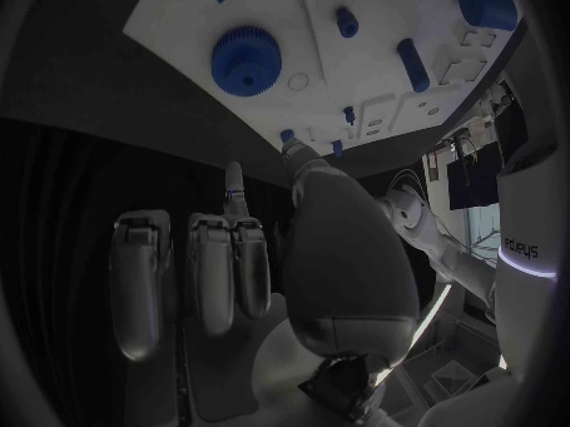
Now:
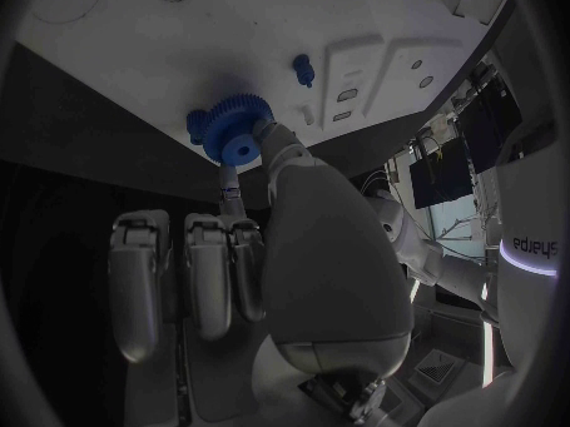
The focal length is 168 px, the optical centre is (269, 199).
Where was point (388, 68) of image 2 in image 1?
[401, 108]
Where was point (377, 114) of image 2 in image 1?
[399, 130]
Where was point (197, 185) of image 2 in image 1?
[266, 169]
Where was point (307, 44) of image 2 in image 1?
[352, 101]
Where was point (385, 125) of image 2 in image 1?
[408, 135]
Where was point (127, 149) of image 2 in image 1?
[234, 145]
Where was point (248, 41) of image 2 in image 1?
[323, 103]
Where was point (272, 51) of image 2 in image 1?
[333, 106]
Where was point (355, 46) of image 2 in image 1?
[378, 102]
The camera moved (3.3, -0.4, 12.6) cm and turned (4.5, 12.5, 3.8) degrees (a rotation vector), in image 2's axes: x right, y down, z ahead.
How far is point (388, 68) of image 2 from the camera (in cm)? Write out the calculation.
In image 1: (401, 108)
Lens distortion: too large to triangulate
Depth by eye ≈ 12.2 cm
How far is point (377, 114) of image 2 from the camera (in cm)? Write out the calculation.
In image 1: (399, 130)
Lens distortion: too large to triangulate
Depth by eye ≈ 21.3 cm
